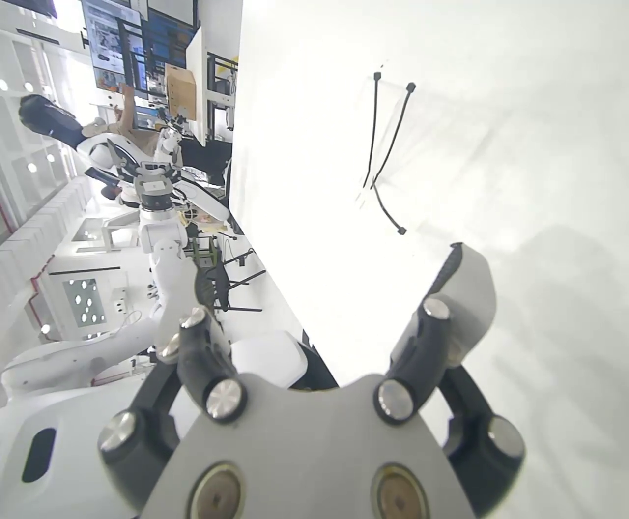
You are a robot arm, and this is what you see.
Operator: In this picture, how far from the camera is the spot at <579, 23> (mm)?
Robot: ~107 millimetres.
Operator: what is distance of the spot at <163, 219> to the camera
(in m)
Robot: ~0.545 metres.
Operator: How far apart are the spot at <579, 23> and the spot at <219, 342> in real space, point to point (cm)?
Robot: ~22.4 centimetres.
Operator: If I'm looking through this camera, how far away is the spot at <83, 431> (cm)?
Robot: ~34.9 centimetres.
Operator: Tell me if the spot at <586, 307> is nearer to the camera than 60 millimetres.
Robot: No.
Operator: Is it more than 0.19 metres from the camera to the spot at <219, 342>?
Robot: No.
